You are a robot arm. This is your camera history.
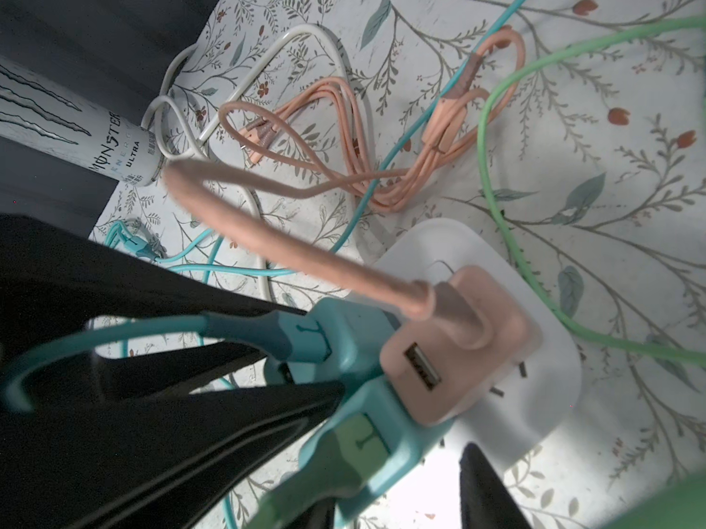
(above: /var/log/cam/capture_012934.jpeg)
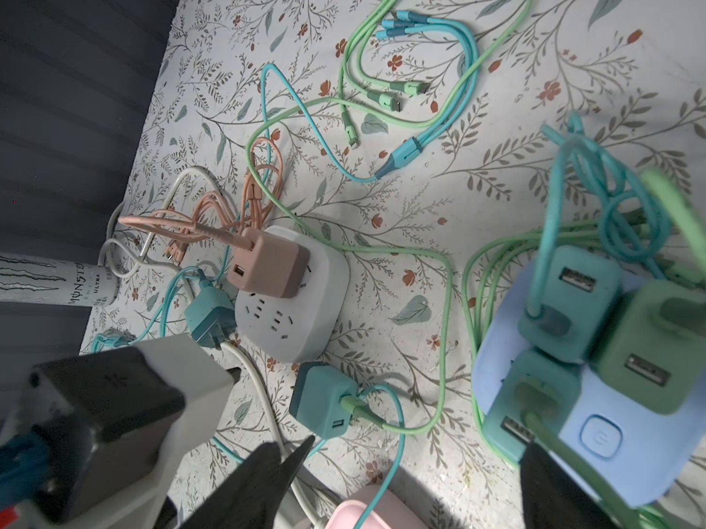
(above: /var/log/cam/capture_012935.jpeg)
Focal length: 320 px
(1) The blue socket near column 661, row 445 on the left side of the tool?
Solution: No
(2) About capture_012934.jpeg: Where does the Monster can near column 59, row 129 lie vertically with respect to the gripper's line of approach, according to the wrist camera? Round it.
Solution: Up 3in
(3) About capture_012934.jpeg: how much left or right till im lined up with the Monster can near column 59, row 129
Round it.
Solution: Left 11in
